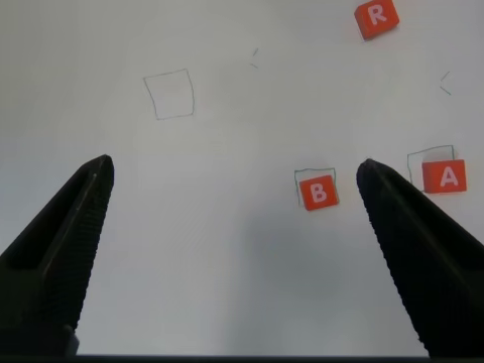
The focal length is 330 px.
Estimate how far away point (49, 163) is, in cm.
37.3
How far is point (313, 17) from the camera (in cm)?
32.6
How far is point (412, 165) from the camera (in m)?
0.314
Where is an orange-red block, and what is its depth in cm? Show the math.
Position in the image: (318, 187)
Edges: (303, 196), (335, 188)
Size in pixels = √((335 - 303)² + (196 - 188)²) = 33 px
Actual size ≈ 3.2 cm
Distance = focal length · actual size / size in pixels = 330 · 3.2 / 33 = 32.0 cm
